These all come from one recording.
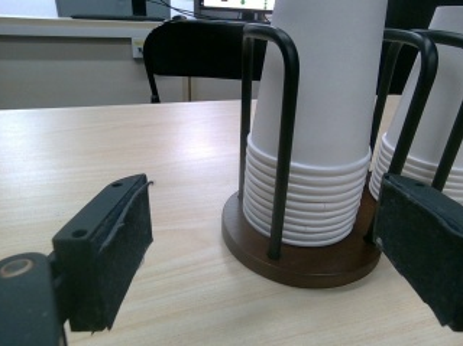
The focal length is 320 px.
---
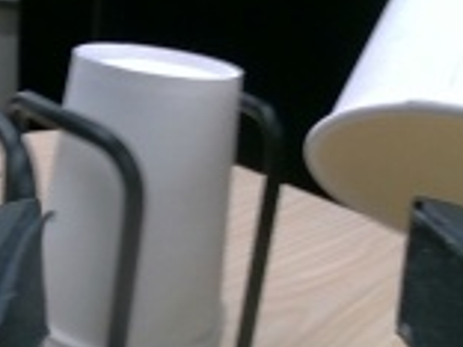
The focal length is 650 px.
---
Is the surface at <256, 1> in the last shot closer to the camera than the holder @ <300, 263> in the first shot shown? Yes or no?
No.
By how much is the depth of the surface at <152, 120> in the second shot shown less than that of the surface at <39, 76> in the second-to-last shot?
115.2cm.
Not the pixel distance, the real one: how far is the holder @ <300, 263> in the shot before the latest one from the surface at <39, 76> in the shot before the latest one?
151.9cm.
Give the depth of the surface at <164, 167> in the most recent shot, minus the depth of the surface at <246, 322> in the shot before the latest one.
3.7cm.
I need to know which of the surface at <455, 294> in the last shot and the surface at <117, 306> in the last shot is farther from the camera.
The surface at <117, 306> in the last shot.
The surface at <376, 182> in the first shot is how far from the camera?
23.8cm.
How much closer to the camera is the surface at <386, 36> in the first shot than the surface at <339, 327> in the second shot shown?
18.5cm.
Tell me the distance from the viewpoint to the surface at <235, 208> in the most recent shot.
52.4cm.
